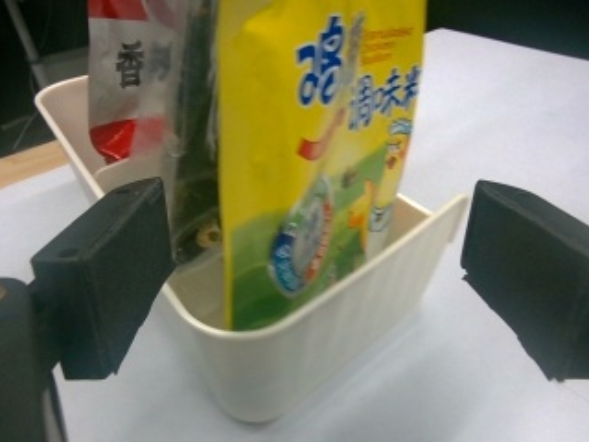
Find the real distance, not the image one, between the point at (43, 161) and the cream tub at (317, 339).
373 mm
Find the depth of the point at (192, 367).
204 mm
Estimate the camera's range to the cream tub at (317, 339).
151 mm
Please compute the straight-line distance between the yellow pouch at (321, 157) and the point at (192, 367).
137 mm
